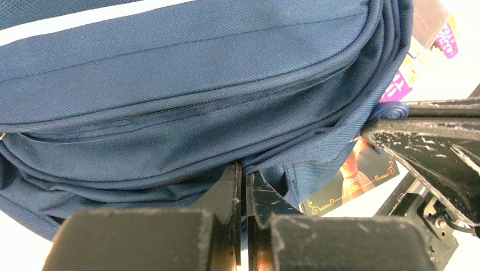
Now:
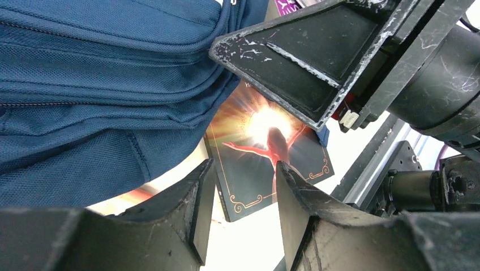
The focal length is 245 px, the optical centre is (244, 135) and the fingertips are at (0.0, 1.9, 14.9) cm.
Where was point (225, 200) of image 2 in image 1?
[304, 205]
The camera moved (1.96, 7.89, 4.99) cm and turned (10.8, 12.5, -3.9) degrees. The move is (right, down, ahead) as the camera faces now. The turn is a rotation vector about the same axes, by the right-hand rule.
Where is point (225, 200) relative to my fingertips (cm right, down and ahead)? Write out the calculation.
In image 1: (304, 205)
Lens distortion: small
With the camera's turn undone = (304, 205) rotated by (-10.8, -12.5, 3.9) degrees = (245, 258)
Parallax in y = 258 - 200 = 58 px
Pixels from centre = 258 - 135 = 123 px
Depth = (focal length × move down - pixels from centre × move ahead) / parallax = (245 × 7.89 - 123 × 4.99) / 58 = (1933.05 - 613.77) / 58 = 1319.28 / 58 = 22.7 cm
Right of the camera = (x - centre x) × depth / focal length = (225 - 244) × 22.7 / 245 = -1.8 cm
Down from the camera = (y - centre y) × depth / focal length = (200 - 135) × 22.7 / 245 = 6.0 cm
Offset = (right, down, depth) - fingertips = (-1.8, 6.0, 22.7) - (0.0, 1.9, 14.9) = (-1.8, 4.1, 7.8) cm
Between the fingers? no
